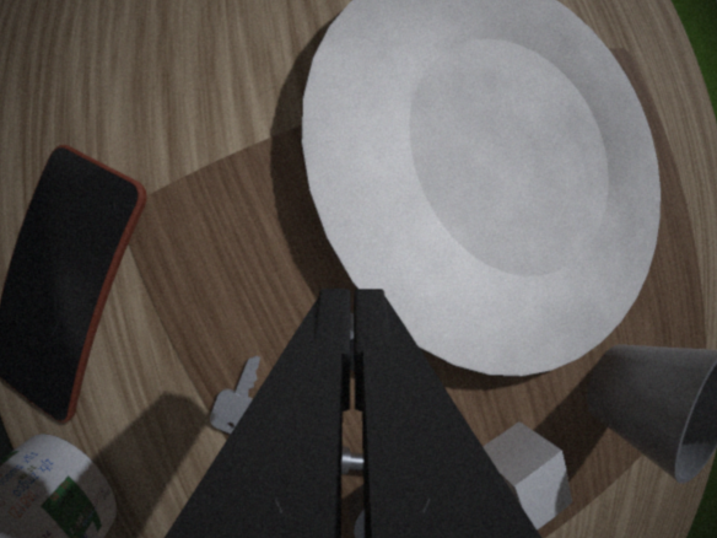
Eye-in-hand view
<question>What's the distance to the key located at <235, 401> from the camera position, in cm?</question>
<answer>about 17 centimetres</answer>
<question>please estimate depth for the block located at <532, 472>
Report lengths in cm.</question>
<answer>about 15 centimetres</answer>
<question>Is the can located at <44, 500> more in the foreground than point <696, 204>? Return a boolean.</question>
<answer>true</answer>
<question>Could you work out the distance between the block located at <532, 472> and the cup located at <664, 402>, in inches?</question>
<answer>about 3 inches</answer>
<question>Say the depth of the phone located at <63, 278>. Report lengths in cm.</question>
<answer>about 14 centimetres</answer>
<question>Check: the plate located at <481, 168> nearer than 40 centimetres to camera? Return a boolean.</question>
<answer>true</answer>
